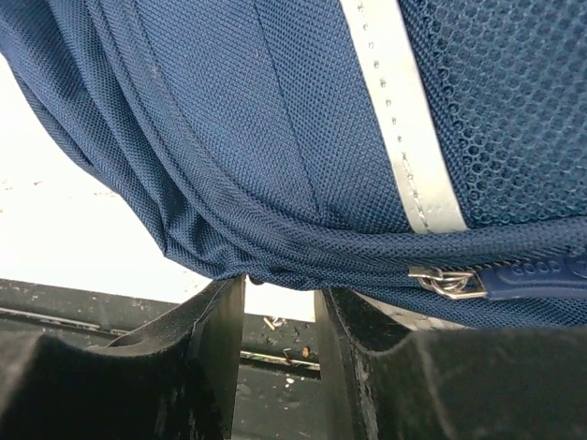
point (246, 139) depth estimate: 9.4 centimetres.
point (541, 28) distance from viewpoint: 6.8 centimetres.
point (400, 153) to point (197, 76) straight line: 5.4 centimetres.
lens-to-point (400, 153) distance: 8.0 centimetres.
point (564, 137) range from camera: 7.2 centimetres.
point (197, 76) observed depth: 9.3 centimetres.
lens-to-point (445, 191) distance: 8.0 centimetres.
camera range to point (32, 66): 10.9 centimetres.
